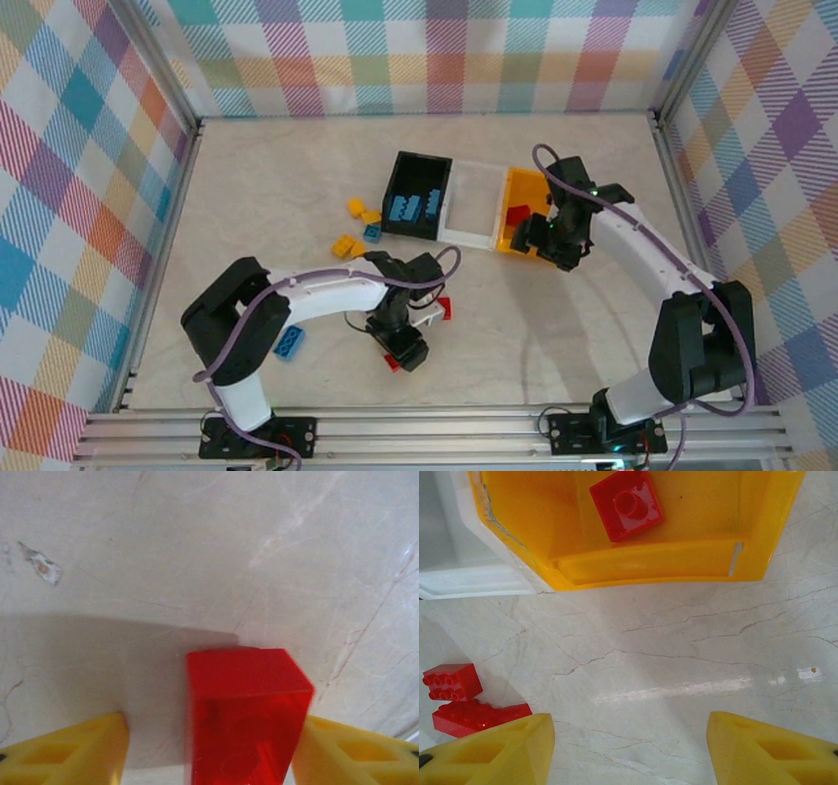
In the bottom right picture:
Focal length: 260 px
The Euclidean distance from the red lego at pixel (627, 504) to the spot at (722, 500) measures 2 in.
In camera coordinates, the yellow-orange container at pixel (648, 562) has a depth of 5 in.
The spot at (546, 529) and the spot at (436, 637) differ in depth, and the closer of them is the spot at (546, 529).
Between the spot at (787, 699) and the spot at (722, 500), the one that comes first in depth is the spot at (722, 500).
